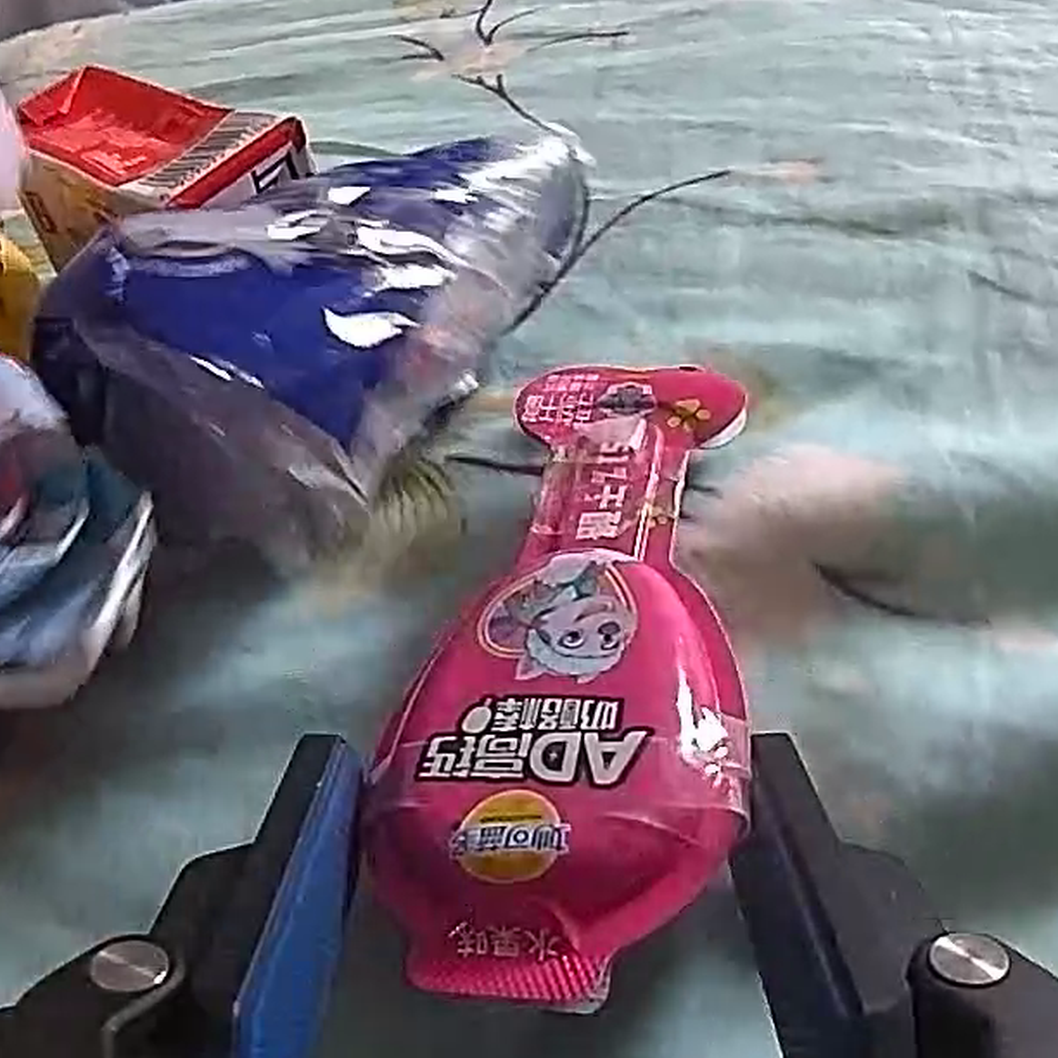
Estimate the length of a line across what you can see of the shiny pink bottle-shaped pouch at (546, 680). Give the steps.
True size ~ 3.7 cm
Opposite edges: (421, 668), (745, 701)
Size in the image = sqrt((745 - 421)**2 + (701 - 668)**2) = 326 px
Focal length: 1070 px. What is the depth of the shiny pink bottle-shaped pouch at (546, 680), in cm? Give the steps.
Depth = focal length * true size / size in the image = 1070 * 3.7 / 326 = 12.1 cm
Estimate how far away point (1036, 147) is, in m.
0.213
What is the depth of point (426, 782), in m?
0.110
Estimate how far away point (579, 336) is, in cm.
19.6
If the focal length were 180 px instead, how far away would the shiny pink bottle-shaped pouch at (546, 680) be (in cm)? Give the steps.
Depth = focal length * true size / size in the image = 180 * 3.7 / 326 = 2.0 cm
